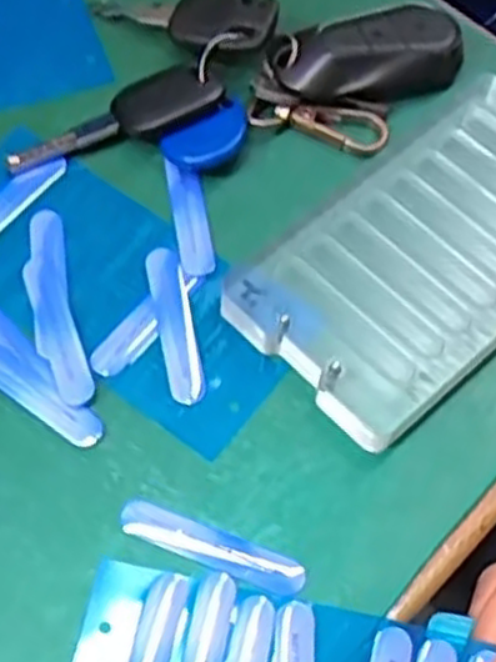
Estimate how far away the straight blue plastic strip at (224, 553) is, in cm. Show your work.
Opposite edges: (122, 510), (303, 587)
Real size: about 5.3 cm
Apparent size = sqrt((303 - 122)^2 + (587 - 510)^2) = 197 px
Focal length: about 880 px
Depth = focal length * real size / apparent size = 880 * 5.3 / 197 = 23.7 cm
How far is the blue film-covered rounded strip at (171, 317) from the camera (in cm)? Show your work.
Opposite edges: (160, 248), (191, 404)
Real size: about 4.7 cm
Apparent size = sqrt((191 - 160)^2 + (404 - 248)^2) = 159 px
Depth = focal length * real size / apparent size = 880 * 4.7 / 159 = 26.0 cm
